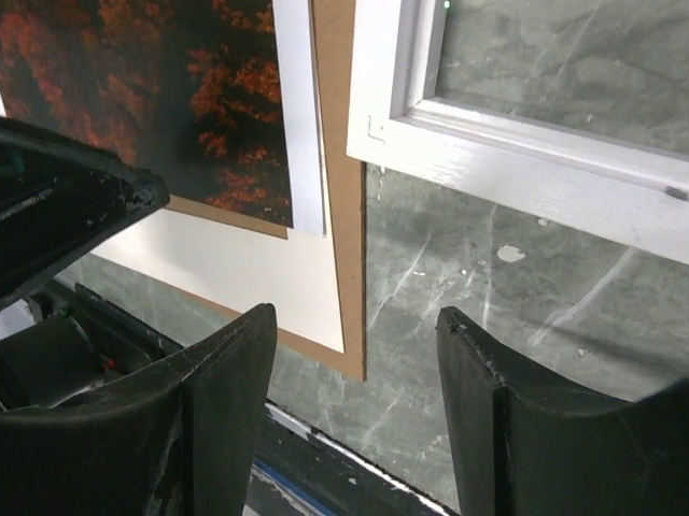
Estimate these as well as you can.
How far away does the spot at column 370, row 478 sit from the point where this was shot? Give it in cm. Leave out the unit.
23.9
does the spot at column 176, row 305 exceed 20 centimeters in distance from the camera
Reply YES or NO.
YES
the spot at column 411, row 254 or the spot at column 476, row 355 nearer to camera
spot at column 476, row 355
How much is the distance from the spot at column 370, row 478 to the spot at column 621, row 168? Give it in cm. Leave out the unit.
19.7
